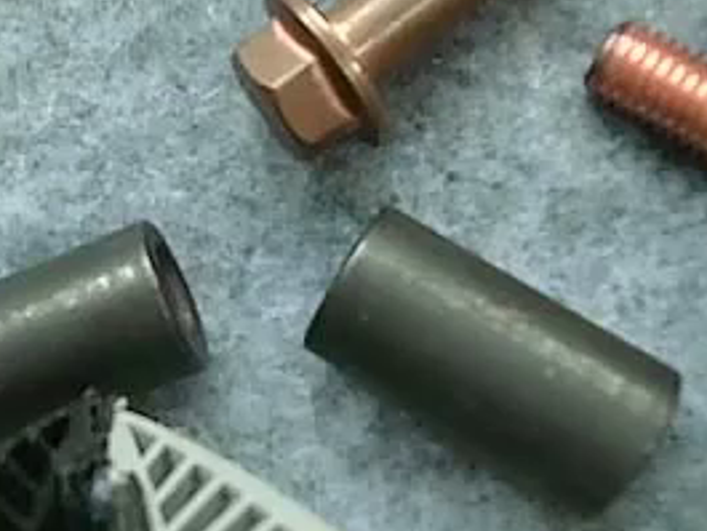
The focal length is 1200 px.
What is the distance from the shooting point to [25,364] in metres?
0.126

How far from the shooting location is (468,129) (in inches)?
5.51

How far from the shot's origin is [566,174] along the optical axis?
0.139 meters

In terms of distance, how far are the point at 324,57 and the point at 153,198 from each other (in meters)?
0.029

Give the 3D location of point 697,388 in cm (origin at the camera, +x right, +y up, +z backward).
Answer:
(3.6, -1.3, -13.7)

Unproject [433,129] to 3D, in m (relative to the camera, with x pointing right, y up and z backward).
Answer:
(0.009, 0.015, -0.140)

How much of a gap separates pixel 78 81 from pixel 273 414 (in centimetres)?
4.6

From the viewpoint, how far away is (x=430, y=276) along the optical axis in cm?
12.5

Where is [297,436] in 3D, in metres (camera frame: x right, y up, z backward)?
(-0.006, -0.019, -0.138)

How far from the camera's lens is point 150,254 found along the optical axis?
12.5 cm

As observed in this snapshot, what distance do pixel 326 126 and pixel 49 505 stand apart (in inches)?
1.89

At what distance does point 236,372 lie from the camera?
0.139 meters

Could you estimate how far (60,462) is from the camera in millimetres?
114

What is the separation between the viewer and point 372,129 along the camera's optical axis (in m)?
0.129

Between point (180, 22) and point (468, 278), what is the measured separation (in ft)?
0.155

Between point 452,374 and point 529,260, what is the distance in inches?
0.83

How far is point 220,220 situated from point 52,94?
0.026 m

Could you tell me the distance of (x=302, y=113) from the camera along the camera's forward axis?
12.5cm
